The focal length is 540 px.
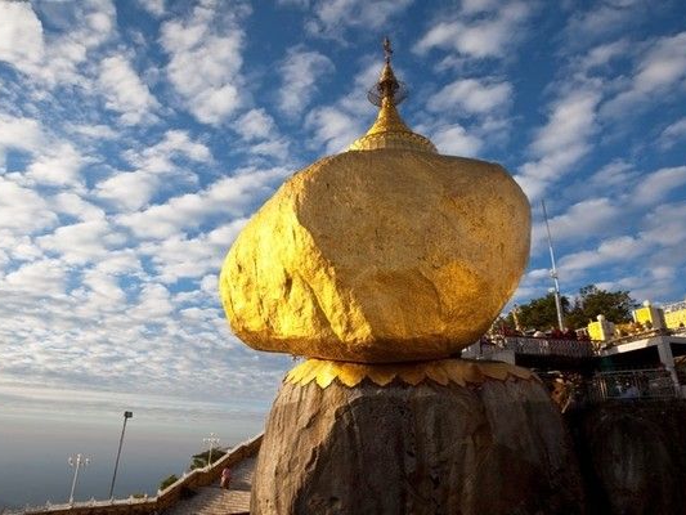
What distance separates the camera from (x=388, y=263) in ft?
33.5

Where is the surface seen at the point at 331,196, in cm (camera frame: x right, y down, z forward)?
(-23, -123, 1075)

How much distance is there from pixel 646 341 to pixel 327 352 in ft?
48.0

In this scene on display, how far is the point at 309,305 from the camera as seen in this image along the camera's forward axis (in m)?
10.7

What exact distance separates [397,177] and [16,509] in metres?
18.7

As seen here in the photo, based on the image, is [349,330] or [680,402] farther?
[680,402]

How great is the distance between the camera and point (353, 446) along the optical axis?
10.3 meters

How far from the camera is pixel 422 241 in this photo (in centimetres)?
1037

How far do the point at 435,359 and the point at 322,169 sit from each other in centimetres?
466

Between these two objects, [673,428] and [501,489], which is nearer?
[501,489]

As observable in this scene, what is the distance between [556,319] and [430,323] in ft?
107

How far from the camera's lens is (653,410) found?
13.2 metres

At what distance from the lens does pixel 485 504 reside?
1024 cm

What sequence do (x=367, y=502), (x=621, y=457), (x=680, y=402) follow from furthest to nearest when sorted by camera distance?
(x=680, y=402) > (x=621, y=457) > (x=367, y=502)

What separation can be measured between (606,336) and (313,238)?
1698 centimetres

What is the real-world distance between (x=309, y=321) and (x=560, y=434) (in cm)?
604

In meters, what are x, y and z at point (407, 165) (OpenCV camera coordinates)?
(1.32, -1.89, 10.98)

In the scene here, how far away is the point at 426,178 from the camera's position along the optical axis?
10873 millimetres

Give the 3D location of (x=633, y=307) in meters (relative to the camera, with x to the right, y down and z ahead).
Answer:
(23.06, 3.92, 42.19)

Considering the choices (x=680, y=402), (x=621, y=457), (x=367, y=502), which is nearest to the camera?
(x=367, y=502)

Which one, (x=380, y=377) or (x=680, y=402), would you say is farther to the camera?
(x=680, y=402)

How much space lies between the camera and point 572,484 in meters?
11.2

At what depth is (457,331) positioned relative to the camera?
35.4 ft
